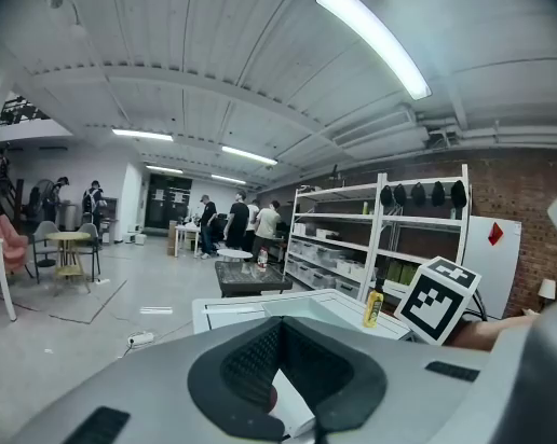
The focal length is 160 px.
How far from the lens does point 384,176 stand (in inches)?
74.75

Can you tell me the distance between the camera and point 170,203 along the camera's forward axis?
564.5 cm

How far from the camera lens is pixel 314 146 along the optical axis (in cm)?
335.0

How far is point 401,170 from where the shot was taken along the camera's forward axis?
227.4 cm

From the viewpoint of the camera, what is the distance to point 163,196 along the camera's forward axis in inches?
219.46

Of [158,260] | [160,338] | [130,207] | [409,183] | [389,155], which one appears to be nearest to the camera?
[160,338]

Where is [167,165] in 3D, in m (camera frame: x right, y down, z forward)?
(-4.009, -2.144, 5.207)

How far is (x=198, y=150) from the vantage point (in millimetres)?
4409

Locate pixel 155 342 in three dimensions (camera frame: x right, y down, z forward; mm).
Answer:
(-1168, 1101, 1069)

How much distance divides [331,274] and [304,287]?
26.99 inches

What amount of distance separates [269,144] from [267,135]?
1.321 ft

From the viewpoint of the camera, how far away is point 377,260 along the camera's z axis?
2269 mm

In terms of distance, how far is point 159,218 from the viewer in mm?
5549

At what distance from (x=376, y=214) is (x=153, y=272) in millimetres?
3840

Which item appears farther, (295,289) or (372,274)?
(295,289)

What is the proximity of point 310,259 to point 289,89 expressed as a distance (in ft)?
8.94

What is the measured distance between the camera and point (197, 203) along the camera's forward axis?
5.92m

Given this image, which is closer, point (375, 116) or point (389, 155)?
point (375, 116)

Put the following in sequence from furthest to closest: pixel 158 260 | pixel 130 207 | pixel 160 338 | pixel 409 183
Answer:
pixel 130 207
pixel 158 260
pixel 409 183
pixel 160 338

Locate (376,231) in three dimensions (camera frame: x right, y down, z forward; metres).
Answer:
(1.242, 0.098, 1.884)

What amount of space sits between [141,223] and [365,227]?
7388mm

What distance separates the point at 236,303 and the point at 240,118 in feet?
10.50

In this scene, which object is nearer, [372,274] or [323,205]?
[372,274]
